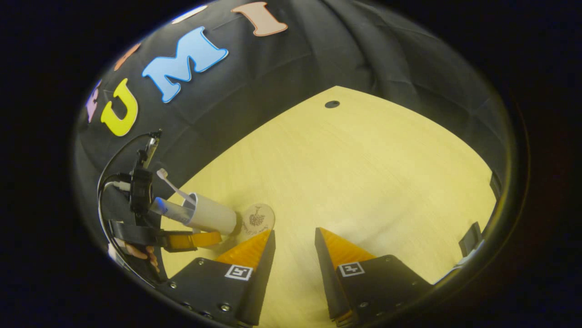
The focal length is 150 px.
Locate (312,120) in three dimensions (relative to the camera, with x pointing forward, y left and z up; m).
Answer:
(0.440, -0.083, 0.210)

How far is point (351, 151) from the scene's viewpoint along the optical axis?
302 millimetres

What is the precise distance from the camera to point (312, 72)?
50.2 cm

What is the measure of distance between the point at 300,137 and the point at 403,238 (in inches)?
14.63

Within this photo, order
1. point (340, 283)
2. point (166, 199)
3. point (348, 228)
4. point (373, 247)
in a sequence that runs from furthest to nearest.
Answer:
point (166, 199) → point (348, 228) → point (373, 247) → point (340, 283)

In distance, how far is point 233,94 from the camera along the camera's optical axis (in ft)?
1.592

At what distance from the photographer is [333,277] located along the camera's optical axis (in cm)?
7.2

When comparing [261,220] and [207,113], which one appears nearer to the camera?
[261,220]

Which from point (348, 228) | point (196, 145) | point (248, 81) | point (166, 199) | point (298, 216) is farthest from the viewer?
point (166, 199)

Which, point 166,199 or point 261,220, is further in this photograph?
point 166,199

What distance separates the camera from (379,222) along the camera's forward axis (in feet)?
0.640

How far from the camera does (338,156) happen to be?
311 mm

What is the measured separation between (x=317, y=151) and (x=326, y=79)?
0.499 metres

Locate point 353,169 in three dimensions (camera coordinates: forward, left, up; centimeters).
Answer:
(27.4, -13.1, 1.9)

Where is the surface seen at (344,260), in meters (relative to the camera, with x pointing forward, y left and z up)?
(0.085, -0.041, -0.066)

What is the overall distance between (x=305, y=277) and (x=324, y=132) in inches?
14.85

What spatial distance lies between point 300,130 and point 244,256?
1.369 ft

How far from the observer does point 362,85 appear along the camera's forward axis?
0.586m

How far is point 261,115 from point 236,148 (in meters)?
0.203

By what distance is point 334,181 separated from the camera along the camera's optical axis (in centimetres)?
28.0

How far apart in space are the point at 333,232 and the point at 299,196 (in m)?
0.106

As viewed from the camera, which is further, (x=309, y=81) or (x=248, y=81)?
(x=309, y=81)

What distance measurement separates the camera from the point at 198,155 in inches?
24.87
